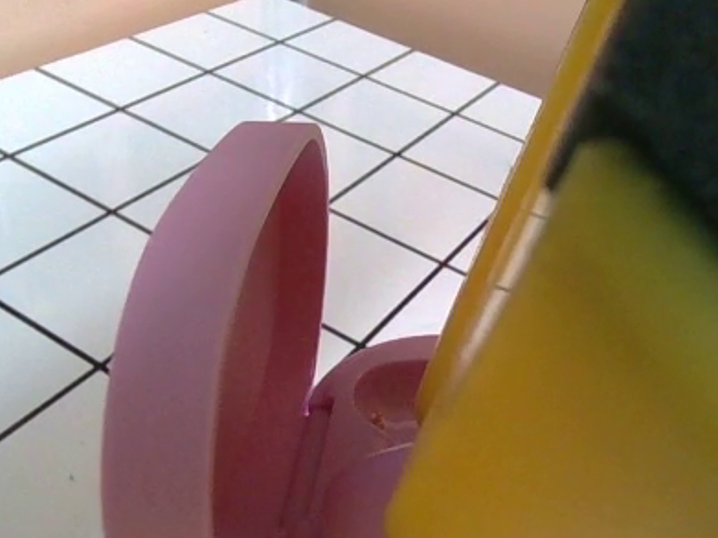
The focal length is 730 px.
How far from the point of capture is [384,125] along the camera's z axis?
63.4cm

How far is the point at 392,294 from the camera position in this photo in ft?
1.518

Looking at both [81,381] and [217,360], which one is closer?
[217,360]

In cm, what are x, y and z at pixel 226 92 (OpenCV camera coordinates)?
(-11.1, -15.0, 65.0)

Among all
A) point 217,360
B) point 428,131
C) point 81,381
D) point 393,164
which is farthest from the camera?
point 428,131

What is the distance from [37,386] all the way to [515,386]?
0.395m

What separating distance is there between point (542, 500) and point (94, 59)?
706 millimetres

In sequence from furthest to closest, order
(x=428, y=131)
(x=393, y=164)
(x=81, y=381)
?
(x=428, y=131)
(x=393, y=164)
(x=81, y=381)

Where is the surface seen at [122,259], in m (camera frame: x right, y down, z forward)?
(-0.145, -0.005, 0.467)

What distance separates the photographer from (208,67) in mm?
687

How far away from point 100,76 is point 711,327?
68.9 cm

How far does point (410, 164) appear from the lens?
589mm

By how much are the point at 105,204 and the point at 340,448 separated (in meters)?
0.462

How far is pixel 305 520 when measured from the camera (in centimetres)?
7.4

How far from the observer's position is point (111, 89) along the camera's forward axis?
0.634 m

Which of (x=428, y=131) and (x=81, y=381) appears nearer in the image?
(x=81, y=381)

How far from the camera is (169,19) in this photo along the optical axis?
775 mm

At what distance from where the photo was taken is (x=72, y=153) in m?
0.554

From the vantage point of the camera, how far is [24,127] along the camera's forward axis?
574mm

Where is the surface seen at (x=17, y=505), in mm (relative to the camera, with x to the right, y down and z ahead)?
(-151, 105, 330)

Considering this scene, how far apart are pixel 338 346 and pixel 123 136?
0.270 meters

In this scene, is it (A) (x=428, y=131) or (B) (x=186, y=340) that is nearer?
(B) (x=186, y=340)
